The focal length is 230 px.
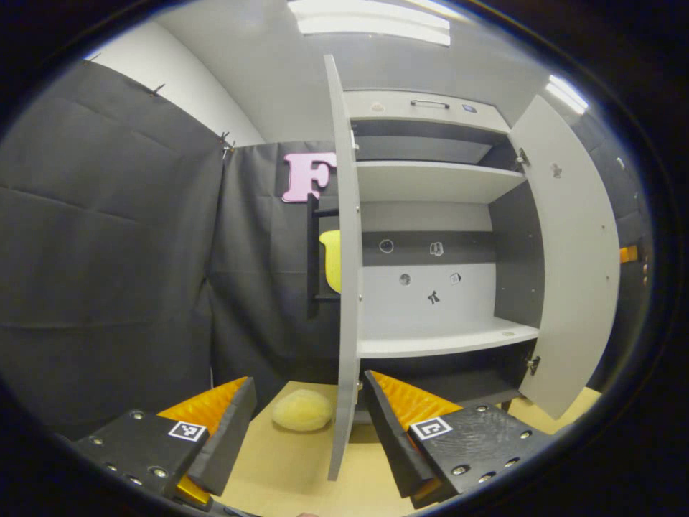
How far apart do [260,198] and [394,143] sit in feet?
2.122

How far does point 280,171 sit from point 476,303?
1049 millimetres

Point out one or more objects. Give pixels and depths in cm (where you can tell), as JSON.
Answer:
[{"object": "wooden table", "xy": [286, 467]}, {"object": "white cabinet", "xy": [428, 287], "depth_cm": 72.2}]

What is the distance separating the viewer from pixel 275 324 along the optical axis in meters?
0.873

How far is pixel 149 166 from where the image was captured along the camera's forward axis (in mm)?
577

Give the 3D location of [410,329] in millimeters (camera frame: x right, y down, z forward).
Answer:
(205, 239, 649)

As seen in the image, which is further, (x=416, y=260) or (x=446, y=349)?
(x=416, y=260)

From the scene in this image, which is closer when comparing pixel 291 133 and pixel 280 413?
pixel 280 413

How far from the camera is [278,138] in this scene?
2.530 metres

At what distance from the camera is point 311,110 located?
2.060 m

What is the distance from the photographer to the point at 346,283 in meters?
0.200

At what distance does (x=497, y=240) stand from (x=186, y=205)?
4.075 ft

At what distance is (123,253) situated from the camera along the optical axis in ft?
1.584

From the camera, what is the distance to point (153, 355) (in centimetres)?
53.2

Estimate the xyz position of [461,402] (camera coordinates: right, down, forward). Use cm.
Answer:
(33.8, 42.7, 44.2)

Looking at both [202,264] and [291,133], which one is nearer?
[202,264]

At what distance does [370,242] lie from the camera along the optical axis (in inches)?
29.54

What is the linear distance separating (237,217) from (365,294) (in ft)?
2.230
